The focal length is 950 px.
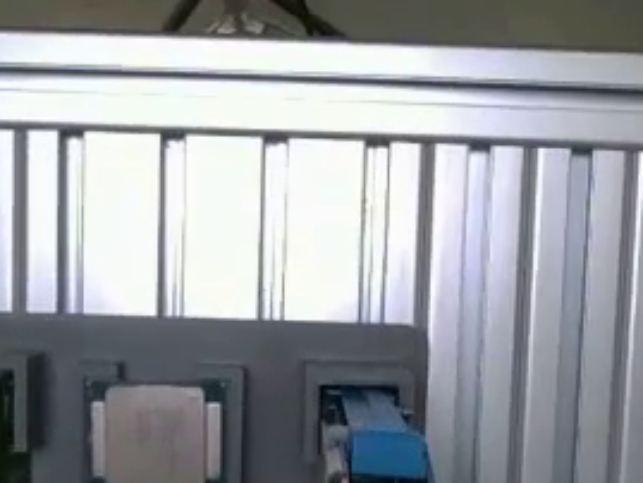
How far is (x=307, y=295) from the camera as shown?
370mm

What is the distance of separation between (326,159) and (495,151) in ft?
0.22

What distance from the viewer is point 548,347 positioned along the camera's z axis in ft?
1.22

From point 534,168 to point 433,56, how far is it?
0.06 meters

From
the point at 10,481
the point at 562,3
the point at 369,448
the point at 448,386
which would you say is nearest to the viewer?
the point at 369,448

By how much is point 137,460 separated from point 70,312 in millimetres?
66

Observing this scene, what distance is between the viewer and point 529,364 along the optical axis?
1.217 ft

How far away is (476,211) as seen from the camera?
1.230 feet

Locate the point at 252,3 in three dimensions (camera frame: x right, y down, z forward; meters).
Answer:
(-0.065, -0.220, 0.921)

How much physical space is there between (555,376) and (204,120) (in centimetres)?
16.9

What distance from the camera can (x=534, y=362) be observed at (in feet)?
1.22

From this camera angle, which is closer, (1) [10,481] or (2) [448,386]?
(1) [10,481]

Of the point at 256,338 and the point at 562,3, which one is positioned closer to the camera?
the point at 256,338

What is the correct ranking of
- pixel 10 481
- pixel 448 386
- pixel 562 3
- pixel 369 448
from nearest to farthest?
1. pixel 369 448
2. pixel 10 481
3. pixel 448 386
4. pixel 562 3

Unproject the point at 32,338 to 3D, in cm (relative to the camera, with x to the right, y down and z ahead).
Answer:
(-11.1, 3.7, 35.9)

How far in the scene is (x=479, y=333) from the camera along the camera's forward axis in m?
0.37

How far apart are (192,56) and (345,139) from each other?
6.6 cm

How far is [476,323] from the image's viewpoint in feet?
1.22

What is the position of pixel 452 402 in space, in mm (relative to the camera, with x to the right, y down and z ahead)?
(52, 64, 368)

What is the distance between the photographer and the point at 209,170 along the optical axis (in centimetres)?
37.1

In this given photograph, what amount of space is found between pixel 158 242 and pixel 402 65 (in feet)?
0.38

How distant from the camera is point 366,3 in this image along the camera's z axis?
1.19 meters

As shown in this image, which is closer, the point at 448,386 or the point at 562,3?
the point at 448,386
